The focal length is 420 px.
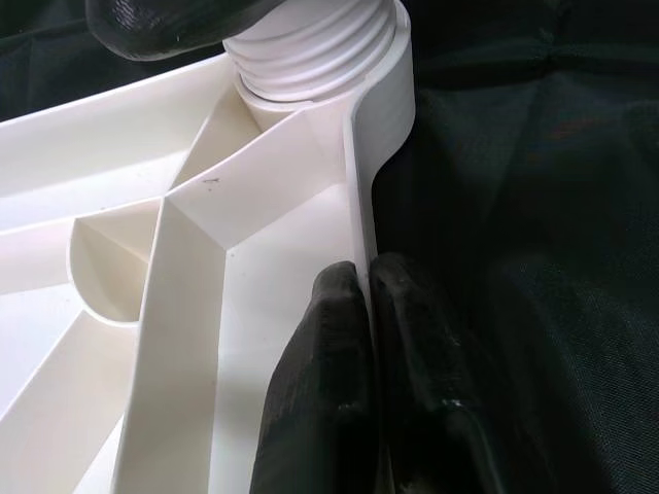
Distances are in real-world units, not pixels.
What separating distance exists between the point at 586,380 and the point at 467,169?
77 mm

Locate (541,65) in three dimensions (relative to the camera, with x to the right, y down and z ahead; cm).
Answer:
(7.8, -6.8, 15.5)

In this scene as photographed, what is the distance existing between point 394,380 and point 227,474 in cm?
7.9

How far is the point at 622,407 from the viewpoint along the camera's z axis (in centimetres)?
9.7

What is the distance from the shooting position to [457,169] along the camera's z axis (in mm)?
149

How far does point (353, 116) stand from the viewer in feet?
0.399

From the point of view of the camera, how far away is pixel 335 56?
4.78 inches

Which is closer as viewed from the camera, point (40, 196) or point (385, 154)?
point (385, 154)

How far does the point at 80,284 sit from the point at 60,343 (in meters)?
0.020

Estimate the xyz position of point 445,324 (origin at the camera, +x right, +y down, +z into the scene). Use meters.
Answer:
(0.017, 0.012, 0.064)

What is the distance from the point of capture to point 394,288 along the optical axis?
0.074 metres

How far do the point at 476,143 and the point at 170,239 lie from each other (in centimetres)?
11.2

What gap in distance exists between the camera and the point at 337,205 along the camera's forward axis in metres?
0.149

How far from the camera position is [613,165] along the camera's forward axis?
0.130 meters

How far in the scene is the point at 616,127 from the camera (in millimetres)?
136

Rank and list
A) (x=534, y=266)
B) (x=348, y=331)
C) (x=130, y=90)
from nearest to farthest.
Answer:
(x=348, y=331)
(x=534, y=266)
(x=130, y=90)

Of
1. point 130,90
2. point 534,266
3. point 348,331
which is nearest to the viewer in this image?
point 348,331

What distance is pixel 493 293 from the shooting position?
0.120 m

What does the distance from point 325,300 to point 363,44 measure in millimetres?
83

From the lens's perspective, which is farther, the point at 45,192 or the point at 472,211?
the point at 45,192

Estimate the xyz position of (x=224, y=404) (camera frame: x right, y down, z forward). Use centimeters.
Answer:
(-3.3, 4.9, 12.8)

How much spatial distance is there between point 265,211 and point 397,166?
0.174 feet
